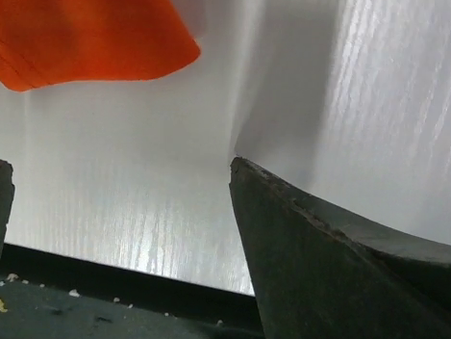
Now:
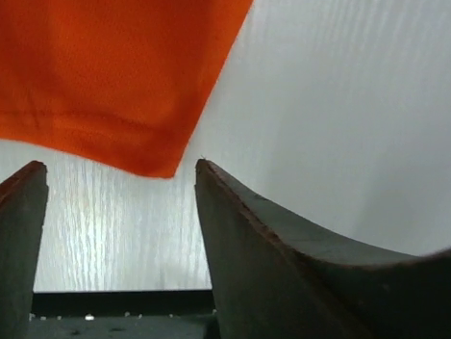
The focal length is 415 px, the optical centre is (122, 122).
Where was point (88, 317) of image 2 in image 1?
[73, 293]
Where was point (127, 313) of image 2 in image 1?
[116, 299]
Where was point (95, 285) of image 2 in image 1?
[85, 252]
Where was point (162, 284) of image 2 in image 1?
[159, 268]
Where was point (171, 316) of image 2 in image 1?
[167, 315]
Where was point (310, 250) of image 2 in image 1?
on the gripper
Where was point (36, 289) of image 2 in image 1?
[22, 243]
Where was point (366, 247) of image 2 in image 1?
on the gripper
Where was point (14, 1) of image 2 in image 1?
out of view
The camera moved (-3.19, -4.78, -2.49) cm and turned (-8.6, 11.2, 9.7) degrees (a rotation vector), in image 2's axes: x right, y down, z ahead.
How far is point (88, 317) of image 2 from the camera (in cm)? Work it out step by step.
Match in image 1: (73, 293)
Lens distortion: small
Corrected for the turn = (73, 293) rotated by (8.6, -11.2, -9.7) degrees = (17, 241)
Shift in y = 241 - 317 = -76 px
Pixels from centre = 241 - 122 = 119 px
Depth = (focal length * move down - pixels from centre * move ahead) / shift = (415 * (-4.78) - 119 * (-2.49)) / (-76) = (-1983.7 - (-296.31)) / (-76) = -1687.39 / (-76) = 22.2 cm
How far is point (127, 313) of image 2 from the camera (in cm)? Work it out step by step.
Match in image 1: (116, 299)
Lens distortion: small
Corrected for the turn = (116, 299) rotated by (8.6, -11.2, -9.7) degrees = (60, 237)
Shift in y = 237 - 313 = -76 px
Pixels from centre = 237 - 122 = 115 px
Depth = (focal length * move down - pixels from centre * move ahead) / shift = (415 * (-4.78) - 115 * (-2.49)) / (-76) = (-1983.7 - (-286.35)) / (-76) = -1697.35 / (-76) = 22.3 cm
